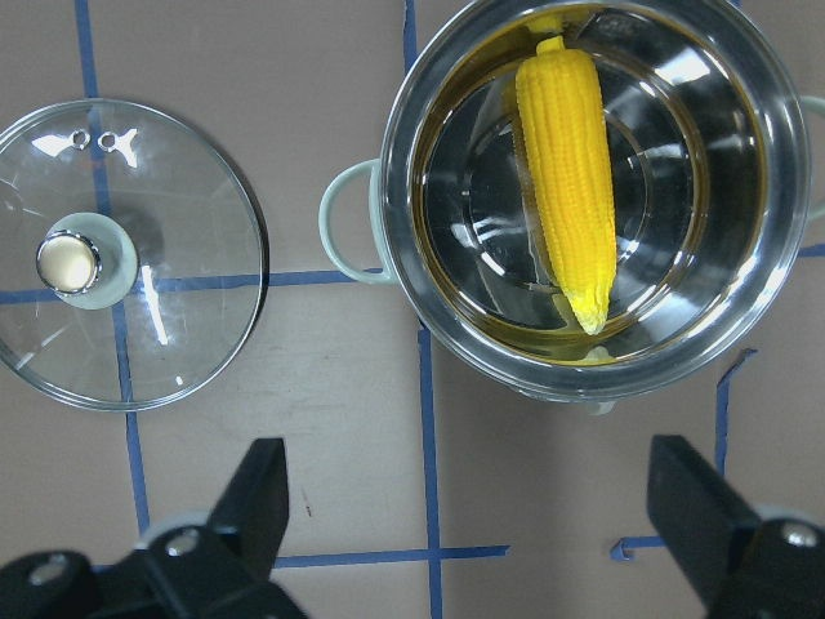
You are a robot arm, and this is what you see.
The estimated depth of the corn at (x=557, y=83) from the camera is 360 mm.
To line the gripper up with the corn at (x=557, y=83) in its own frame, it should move 64 mm to the right and 128 mm up.
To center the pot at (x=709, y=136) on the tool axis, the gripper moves 162 mm to the right and 98 mm up.
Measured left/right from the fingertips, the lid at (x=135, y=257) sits 222 mm to the left.
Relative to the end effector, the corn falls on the right.
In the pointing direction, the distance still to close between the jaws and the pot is 245 mm.
